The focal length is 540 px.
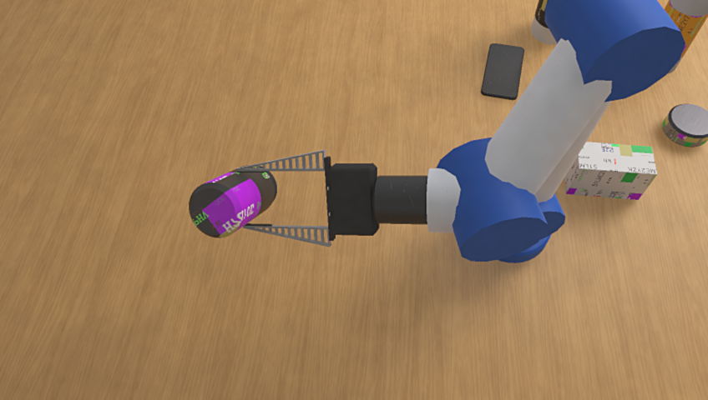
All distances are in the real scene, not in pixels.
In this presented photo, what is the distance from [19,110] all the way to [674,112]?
1339mm

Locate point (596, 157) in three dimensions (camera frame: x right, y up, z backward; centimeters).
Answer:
(41.8, 7.4, -93.7)

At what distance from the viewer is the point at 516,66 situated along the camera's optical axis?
1.161 metres

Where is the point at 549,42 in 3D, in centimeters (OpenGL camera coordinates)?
(43.2, 34.7, -119.9)

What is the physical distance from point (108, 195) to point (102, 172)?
61 mm

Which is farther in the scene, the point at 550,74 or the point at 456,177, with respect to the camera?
the point at 456,177

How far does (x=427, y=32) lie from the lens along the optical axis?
1242 mm

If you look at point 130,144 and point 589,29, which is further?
point 130,144

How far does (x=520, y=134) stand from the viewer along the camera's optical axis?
60.0cm

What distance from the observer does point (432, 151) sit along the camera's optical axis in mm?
1062

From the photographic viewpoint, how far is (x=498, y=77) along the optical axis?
3.762 ft

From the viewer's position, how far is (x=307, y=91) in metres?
1.162

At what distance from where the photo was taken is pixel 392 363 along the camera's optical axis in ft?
2.778

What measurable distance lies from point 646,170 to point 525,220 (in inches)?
17.85

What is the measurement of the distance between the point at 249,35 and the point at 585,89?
88.5cm

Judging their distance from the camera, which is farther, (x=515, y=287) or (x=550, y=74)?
(x=515, y=287)

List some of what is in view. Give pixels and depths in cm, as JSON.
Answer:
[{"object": "box", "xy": [611, 171], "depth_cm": 92.1}, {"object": "jar", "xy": [231, 202], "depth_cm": 65.9}, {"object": "can", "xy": [686, 125], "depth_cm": 102.3}, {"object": "phone", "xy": [503, 72], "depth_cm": 115.4}]

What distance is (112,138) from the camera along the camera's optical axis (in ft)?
3.663
